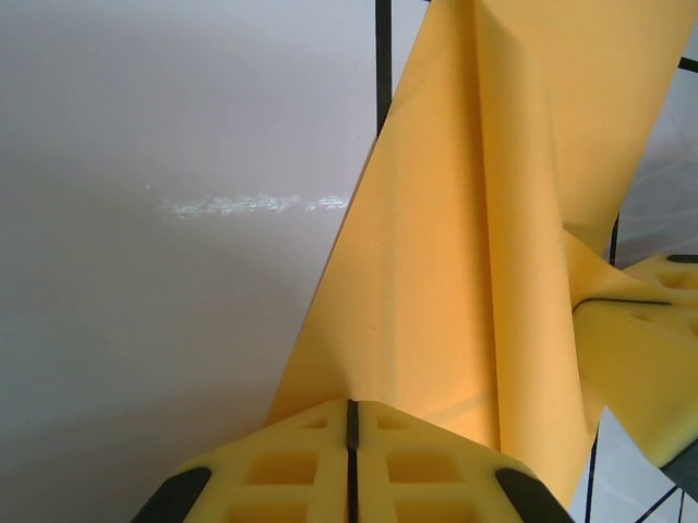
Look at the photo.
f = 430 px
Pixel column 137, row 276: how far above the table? 0.00 m
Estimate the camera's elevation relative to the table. 0.07 m
